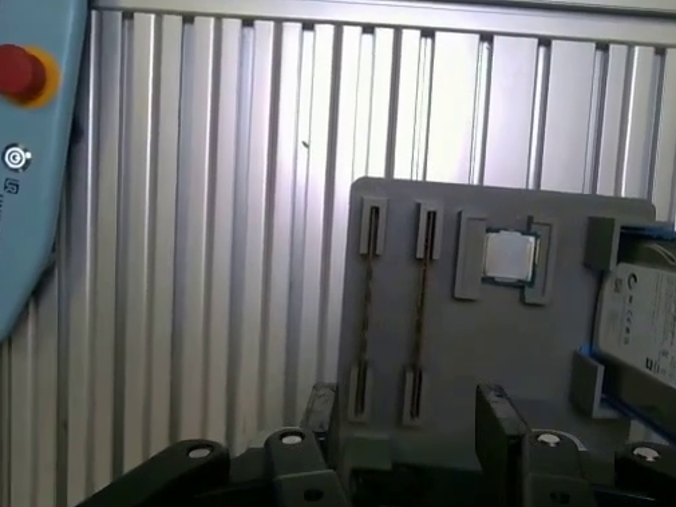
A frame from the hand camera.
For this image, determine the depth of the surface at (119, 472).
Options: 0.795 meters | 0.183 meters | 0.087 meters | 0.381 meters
0.381 meters
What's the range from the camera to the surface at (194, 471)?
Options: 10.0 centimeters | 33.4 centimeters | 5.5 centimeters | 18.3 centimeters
10.0 centimeters
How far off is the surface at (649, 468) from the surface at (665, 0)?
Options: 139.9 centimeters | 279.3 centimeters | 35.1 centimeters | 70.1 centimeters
35.1 centimeters
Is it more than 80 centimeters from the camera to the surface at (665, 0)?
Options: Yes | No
No
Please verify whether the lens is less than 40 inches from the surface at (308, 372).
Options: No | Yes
Yes
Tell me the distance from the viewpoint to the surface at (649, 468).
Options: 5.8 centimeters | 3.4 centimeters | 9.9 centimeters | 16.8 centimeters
9.9 centimeters
